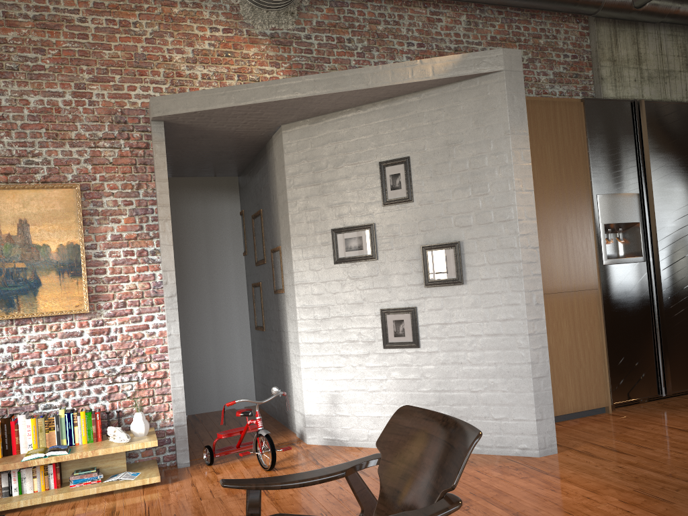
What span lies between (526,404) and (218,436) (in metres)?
2.52

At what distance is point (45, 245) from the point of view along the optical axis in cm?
483

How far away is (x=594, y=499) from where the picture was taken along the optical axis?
358 cm

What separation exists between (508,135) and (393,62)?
2.02 meters

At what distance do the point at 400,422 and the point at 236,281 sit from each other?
510 centimetres

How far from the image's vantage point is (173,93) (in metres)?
5.29

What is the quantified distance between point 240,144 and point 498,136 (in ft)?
8.95

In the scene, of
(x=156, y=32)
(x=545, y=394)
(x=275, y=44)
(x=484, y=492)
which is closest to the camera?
(x=484, y=492)

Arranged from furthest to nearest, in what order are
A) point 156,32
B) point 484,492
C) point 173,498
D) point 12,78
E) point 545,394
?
point 156,32
point 12,78
point 545,394
point 173,498
point 484,492

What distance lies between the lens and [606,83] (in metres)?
6.89

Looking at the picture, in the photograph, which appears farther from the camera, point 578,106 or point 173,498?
point 578,106

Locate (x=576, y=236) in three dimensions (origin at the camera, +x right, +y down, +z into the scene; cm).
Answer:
(220, -39, 563)

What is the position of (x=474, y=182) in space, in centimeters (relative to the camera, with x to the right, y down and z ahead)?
(103, -74, 468)

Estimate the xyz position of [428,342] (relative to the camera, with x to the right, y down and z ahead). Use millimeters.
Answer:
(692, 540, 4887)

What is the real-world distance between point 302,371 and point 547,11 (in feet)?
16.1

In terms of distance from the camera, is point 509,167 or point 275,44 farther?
point 275,44

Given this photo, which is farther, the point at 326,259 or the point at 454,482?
the point at 326,259

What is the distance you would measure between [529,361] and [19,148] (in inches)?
173

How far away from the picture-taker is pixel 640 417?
17.8ft

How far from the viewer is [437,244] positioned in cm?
480

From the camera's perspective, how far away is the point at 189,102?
4939mm

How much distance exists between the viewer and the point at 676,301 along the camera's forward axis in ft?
19.7

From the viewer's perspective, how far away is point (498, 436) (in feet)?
15.2
